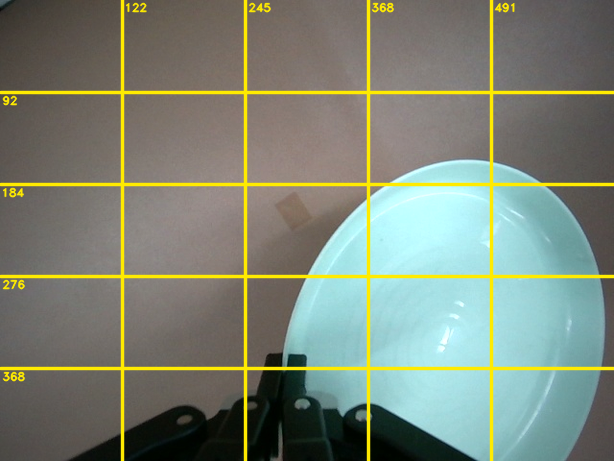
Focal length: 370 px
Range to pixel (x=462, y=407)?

185 millimeters, roughly.

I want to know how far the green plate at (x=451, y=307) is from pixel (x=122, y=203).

My estimate is 321 millimeters.

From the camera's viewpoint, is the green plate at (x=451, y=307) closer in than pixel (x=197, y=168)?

Yes.

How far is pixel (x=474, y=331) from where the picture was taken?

Maybe 183 millimeters.

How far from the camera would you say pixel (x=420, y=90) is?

312 millimeters, roughly.

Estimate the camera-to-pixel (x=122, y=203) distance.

I'd estimate 365 millimeters.

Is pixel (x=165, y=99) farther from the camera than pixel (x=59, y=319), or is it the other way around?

Probably pixel (x=59, y=319).

